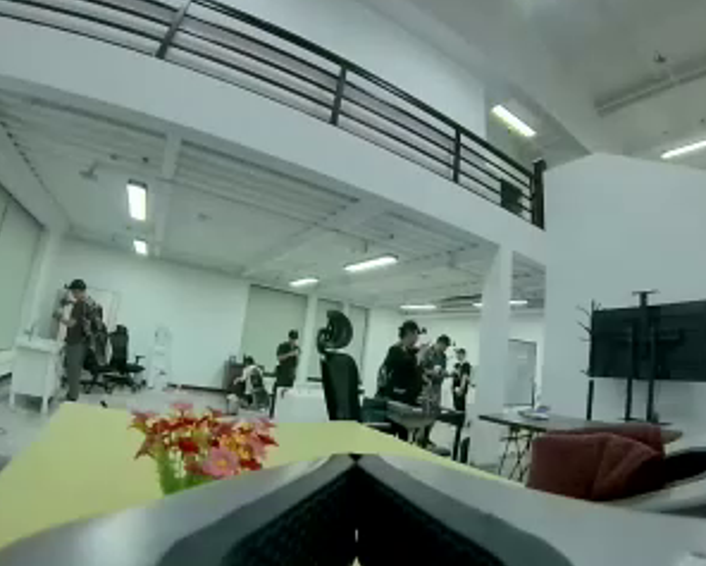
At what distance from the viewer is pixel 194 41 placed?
8.074 ft

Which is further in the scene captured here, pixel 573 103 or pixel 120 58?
pixel 573 103

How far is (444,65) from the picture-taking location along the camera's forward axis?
13.684 feet

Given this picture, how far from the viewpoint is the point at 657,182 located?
322.1cm

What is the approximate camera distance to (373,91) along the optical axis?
3.361 m

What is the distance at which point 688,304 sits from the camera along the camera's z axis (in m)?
2.543

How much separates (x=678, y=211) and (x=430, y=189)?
2.682 metres

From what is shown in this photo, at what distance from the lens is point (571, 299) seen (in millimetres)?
3826

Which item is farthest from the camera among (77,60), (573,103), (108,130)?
(573,103)

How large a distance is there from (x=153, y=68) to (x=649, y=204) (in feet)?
15.818

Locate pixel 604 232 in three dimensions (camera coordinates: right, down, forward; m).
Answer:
(2.898, -0.577, 3.649)

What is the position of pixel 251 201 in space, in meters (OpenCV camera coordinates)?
(-1.151, -0.923, 3.957)

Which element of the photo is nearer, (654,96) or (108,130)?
(108,130)

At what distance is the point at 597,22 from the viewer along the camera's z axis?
3.895m

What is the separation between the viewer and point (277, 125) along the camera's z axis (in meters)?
2.580

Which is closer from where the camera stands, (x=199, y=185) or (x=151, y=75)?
(x=151, y=75)

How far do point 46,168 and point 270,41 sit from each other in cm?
318.2

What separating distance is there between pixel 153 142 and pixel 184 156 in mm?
337

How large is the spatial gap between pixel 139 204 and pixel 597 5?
6.361 metres

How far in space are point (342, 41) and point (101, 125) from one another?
8.149 ft

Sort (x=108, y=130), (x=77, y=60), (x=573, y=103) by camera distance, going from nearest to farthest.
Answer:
(x=77, y=60) < (x=108, y=130) < (x=573, y=103)

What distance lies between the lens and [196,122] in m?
2.288

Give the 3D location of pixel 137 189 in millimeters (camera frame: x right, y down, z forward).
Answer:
(-2080, -898, 3122)
